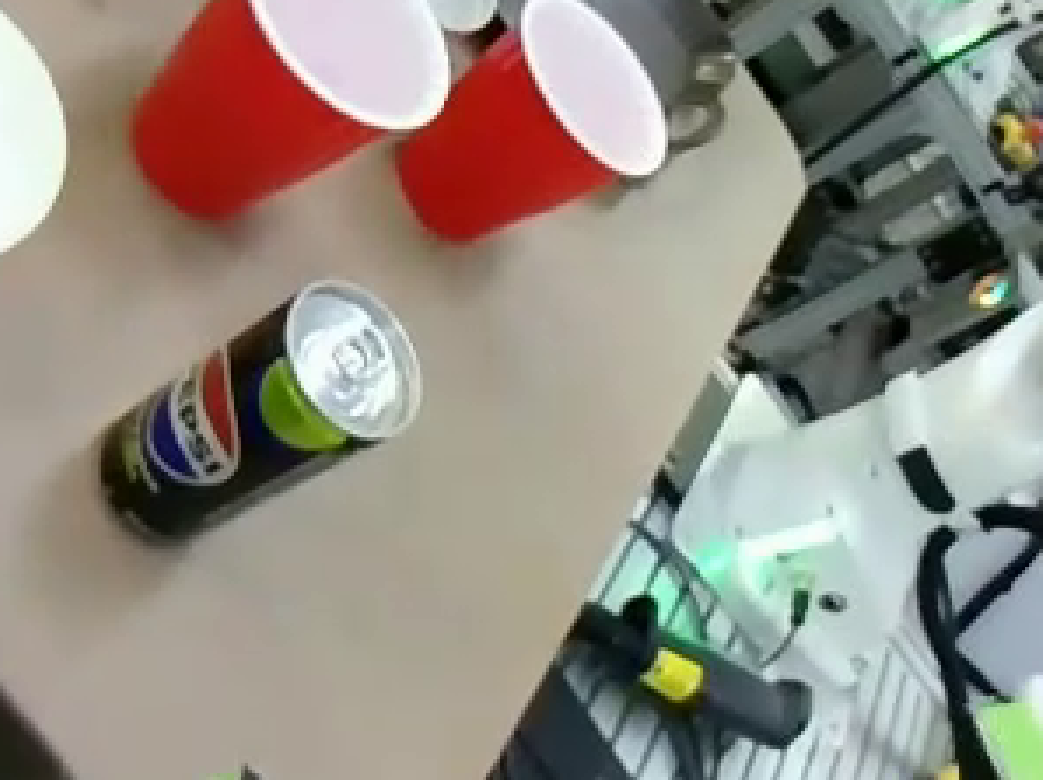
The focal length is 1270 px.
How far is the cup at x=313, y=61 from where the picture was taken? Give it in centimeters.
About 46.9 cm from the camera.
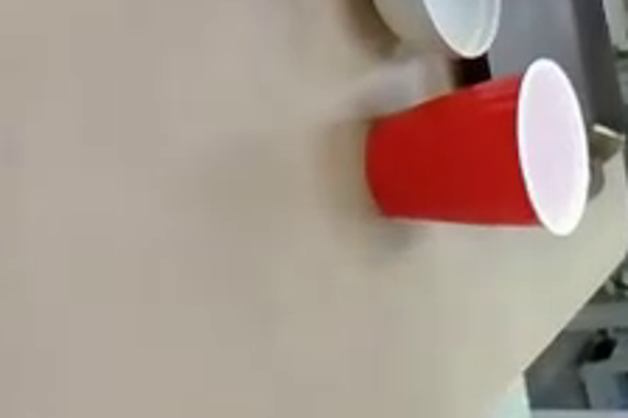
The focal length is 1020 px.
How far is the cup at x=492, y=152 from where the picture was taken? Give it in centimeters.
About 53.4 cm from the camera.
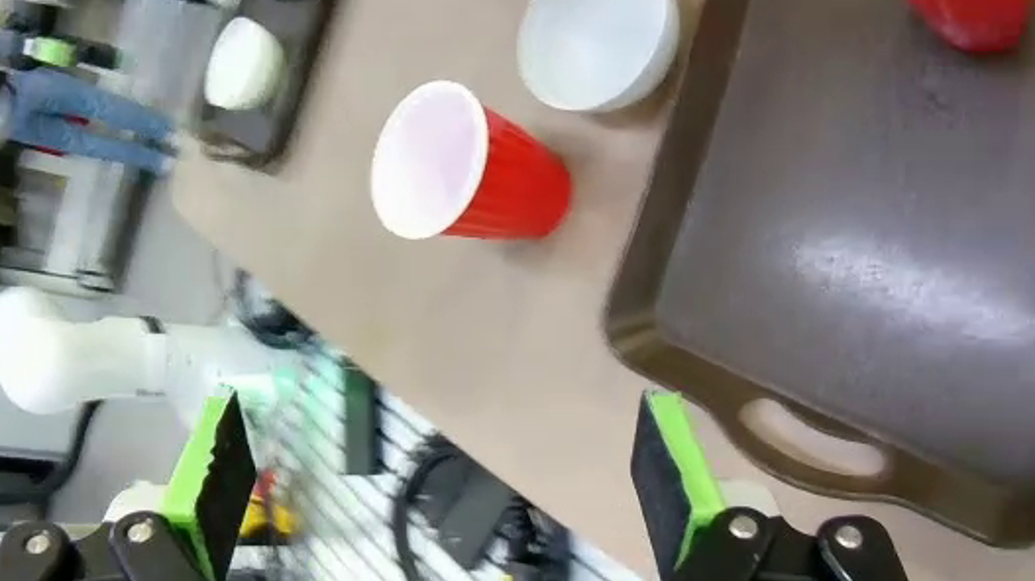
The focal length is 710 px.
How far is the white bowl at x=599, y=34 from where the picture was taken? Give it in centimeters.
About 48.2 cm from the camera.
